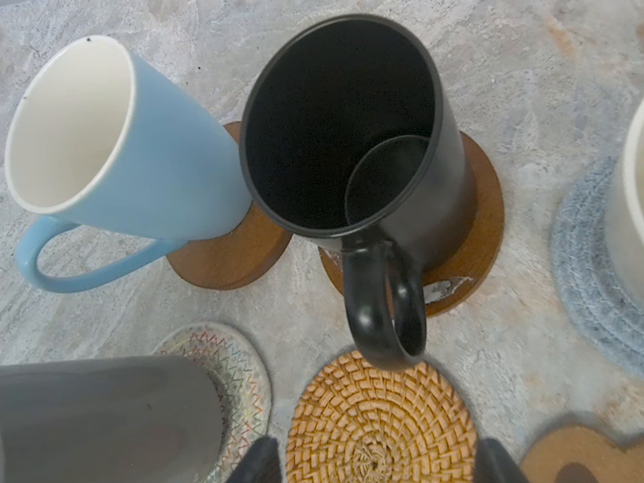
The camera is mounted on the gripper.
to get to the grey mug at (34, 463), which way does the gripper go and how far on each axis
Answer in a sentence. Go 11.7 centimeters to the left, 5.0 centimeters down and 3.5 centimeters forward.
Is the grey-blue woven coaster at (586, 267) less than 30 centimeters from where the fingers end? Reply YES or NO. YES
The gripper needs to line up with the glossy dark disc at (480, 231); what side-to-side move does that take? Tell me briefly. Roughly 5.7 centimeters to the right.
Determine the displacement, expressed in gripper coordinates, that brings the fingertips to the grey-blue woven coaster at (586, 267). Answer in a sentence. The hand-frame displacement from the fingertips to the grey-blue woven coaster at (586, 267) is 10.4 centimeters to the right, 2.3 centimeters down and 10.9 centimeters forward.
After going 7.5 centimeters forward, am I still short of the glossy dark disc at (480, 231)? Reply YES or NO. YES
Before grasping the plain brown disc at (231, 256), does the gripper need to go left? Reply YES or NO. YES
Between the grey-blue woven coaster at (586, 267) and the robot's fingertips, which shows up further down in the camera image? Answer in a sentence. In the camera image, the robot's fingertips appear further down.
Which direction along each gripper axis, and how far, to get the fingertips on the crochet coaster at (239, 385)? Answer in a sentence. In the gripper's own frame, the offset from the fingertips to the crochet coaster at (239, 385) is 7.9 centimeters to the left, 10.9 centimeters down and 12.4 centimeters forward.
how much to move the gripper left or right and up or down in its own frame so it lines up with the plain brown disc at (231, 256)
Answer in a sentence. The sideways and vertical offset from the gripper's axis to the plain brown disc at (231, 256) is 9.0 centimeters to the left and 5.4 centimeters down.
